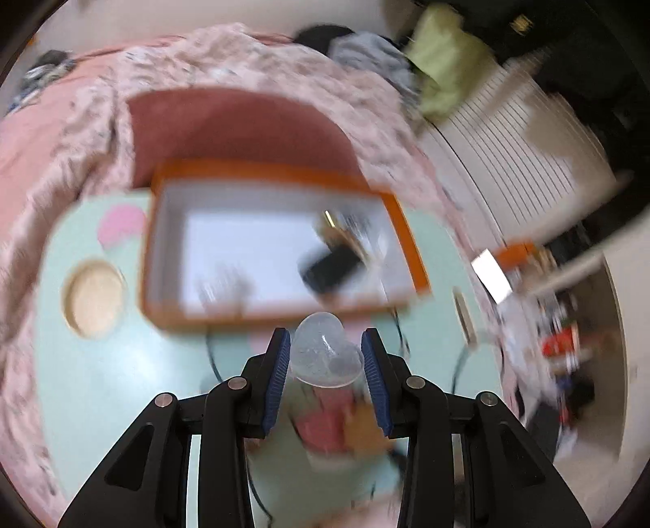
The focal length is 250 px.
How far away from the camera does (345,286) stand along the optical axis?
256 mm

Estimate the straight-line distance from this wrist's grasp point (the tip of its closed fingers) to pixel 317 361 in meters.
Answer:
0.024

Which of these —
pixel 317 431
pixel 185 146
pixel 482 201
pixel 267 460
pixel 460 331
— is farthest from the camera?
pixel 482 201

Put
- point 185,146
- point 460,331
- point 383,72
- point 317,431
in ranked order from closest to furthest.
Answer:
point 317,431
point 185,146
point 460,331
point 383,72

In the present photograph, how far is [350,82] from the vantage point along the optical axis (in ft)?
2.458

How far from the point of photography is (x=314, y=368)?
0.143 m

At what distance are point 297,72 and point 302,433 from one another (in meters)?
0.919

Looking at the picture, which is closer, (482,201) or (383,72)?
(482,201)

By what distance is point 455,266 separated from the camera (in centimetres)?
36.8

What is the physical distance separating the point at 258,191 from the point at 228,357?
6.09 inches

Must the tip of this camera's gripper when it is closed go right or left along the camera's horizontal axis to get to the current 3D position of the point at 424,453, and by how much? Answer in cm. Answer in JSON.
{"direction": "right", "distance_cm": 2.5}

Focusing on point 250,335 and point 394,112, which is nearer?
point 250,335

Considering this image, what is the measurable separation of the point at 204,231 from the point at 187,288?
0.062 m

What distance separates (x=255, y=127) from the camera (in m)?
0.243

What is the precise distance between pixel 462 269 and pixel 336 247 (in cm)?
25.1

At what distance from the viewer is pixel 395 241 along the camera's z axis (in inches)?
10.41

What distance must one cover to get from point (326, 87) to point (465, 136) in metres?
0.509

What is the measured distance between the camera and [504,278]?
0.583 m

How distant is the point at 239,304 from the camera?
0.215m

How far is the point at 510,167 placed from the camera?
57.3cm

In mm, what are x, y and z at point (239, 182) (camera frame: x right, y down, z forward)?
(-77, -83, 211)

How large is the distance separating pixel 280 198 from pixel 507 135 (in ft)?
2.591

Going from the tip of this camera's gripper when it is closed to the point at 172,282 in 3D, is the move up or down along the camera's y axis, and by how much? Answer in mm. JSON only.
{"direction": "up", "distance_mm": 26}

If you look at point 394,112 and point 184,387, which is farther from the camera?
point 394,112

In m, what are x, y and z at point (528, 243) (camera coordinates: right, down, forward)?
(0.576, -0.082, 0.526)

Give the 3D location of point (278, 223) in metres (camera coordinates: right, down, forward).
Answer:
(-0.048, -0.053, 0.266)

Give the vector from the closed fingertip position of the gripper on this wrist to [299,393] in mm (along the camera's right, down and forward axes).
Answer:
(-20, 71, 70)
